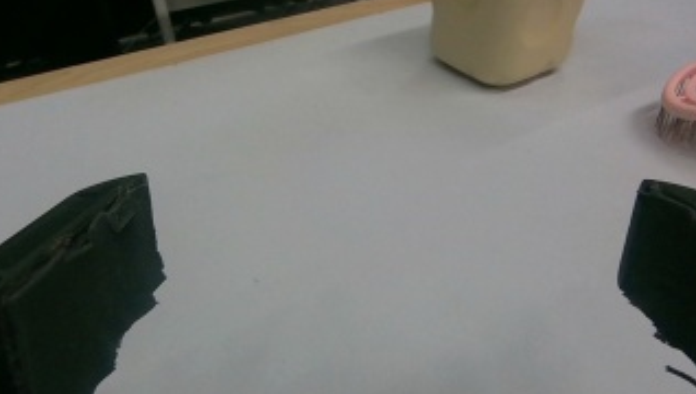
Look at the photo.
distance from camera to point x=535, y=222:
23.2 centimeters
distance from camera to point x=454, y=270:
21.0 centimeters
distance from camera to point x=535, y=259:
21.4 centimeters
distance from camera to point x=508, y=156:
27.3 centimeters
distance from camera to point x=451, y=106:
31.7 centimeters
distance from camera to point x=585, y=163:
26.7 centimeters
